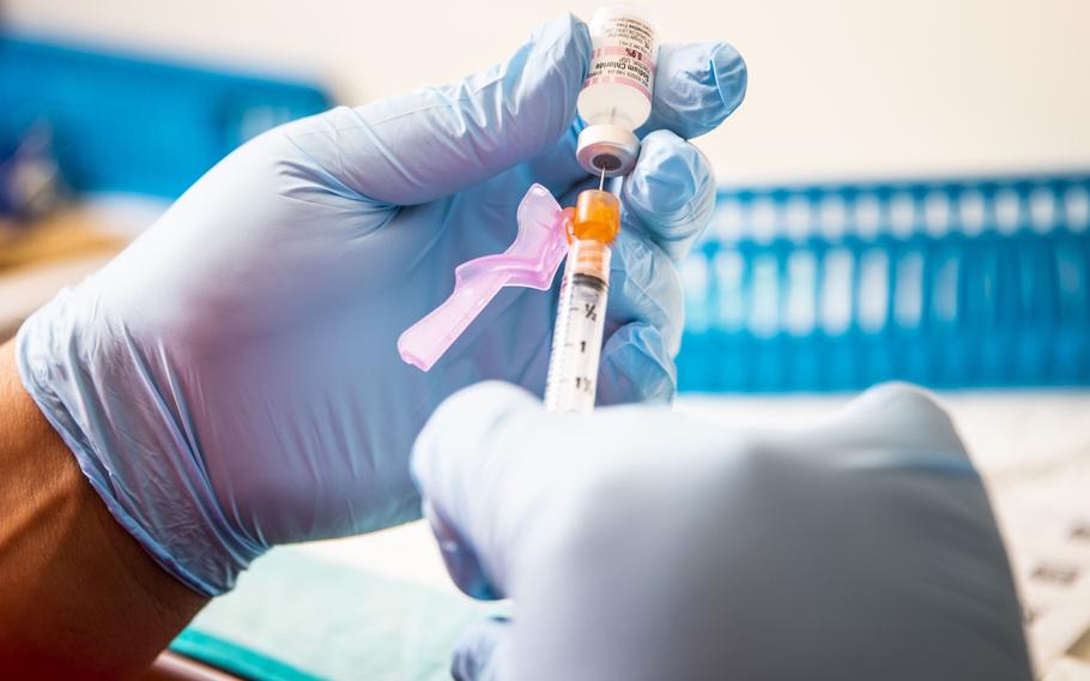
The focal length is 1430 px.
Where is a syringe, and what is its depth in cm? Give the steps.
Position in the image: (583, 305)
Edge pixels: (567, 410), (603, 173)
Apparent span = √((603 − 567)² + (410 − 173)²) = 240 px
Actual span ≈ 4.9 cm
Depth = focal length × actual span / apparent span = 1430 × 4.9 / 240 = 29.2 cm
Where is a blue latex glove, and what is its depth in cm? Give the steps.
Position in the image: (328, 291)
Edge pixels: (83, 459), (742, 76)
Apparent span = √((742 − 83)² + (459 − 76)²) = 762 px
Actual span ≈ 17.0 cm
Depth = focal length × actual span / apparent span = 1430 × 17.0 / 762 = 31.9 cm
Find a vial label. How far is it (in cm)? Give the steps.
Position in the image: (624, 54)
Edge pixels: (622, 84), (627, 17)
Apparent span = √((627 − 622)² + (84 − 17)²) = 67 px
Actual span ≈ 1.4 cm
Depth = focal length × actual span / apparent span = 1430 × 1.4 / 67 = 29.9 cm
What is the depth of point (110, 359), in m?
0.312
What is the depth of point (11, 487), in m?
0.315
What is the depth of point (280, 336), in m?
0.320
